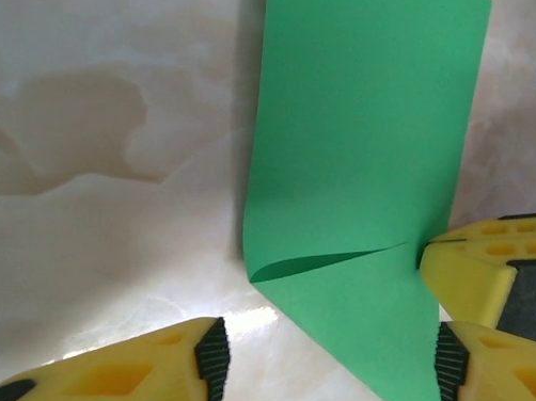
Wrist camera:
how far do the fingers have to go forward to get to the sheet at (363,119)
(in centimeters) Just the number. 6.8
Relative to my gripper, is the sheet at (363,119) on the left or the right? right
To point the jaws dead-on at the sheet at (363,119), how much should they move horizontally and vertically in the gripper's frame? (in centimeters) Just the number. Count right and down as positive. [1.0, -3.0]
